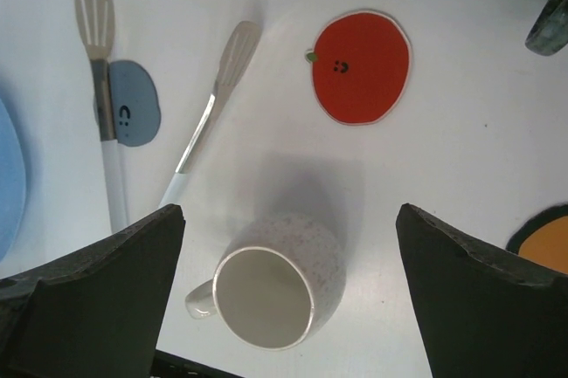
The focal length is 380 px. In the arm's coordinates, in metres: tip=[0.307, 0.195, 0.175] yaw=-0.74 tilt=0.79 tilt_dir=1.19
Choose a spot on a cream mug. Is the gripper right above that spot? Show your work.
Cream mug: pixel (271, 292)
Going straight down, the gripper lands at: (362, 156)
Error right in the image ≈ -0.067 m
Error up in the image ≈ -0.114 m
Image right, in the arm's axes = (cos(yaw), sin(yaw)) = (cos(-0.74), sin(-0.74)) = (0.738, -0.674)
Image up, in the arm's axes = (-sin(yaw), cos(yaw)) = (0.674, 0.738)
Move = error right × image right + error up × image up = -0.067 × (0.738, -0.674) + (-0.114) × (0.674, 0.738) = (-0.126, -0.039) m
Target = tip + move = (0.307, 0.195) + (-0.126, -0.039) = (0.181, 0.156) m
Distance to move = √((-0.126)² + (-0.039)²) = 0.132 m
Lined up (within 0.02 m)? 0.132 ≥ 0.02, so no
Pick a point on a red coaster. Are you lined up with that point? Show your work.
Red coaster: pixel (359, 57)
Going straight down, the gripper lands at: (362, 156)
Error right in the image ≈ -0.005 m
Error up in the image ≈ 0.079 m
Image right, in the arm's axes = (cos(yaw), sin(yaw)) = (cos(-0.74), sin(-0.74)) = (0.738, -0.674)
Image up, in the arm's axes = (-sin(yaw), cos(yaw)) = (0.674, 0.738)
Move = error right × image right + error up × image up = -0.005 × (0.738, -0.674) + 0.079 × (0.674, 0.738) = (0.050, 0.062) m
Target = tip + move = (0.307, 0.195) + (0.050, 0.062) = (0.357, 0.257) m
Distance to move = √(0.050² + 0.062²) = 0.080 m
Lined up (within 0.02 m)? 0.080 ≥ 0.02, so no
